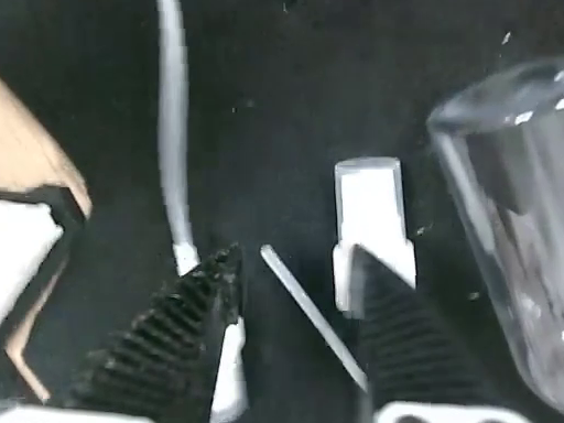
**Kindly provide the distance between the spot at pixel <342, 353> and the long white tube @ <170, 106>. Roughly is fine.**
4 inches.

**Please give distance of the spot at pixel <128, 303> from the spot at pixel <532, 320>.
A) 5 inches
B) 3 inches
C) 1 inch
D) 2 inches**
A

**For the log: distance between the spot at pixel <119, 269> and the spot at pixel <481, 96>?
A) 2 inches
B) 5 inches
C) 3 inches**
B

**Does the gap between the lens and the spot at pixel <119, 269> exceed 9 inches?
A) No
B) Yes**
A

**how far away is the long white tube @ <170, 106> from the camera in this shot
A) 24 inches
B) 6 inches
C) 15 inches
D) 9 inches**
B

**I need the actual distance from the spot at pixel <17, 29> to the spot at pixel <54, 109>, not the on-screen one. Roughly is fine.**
1 inch.

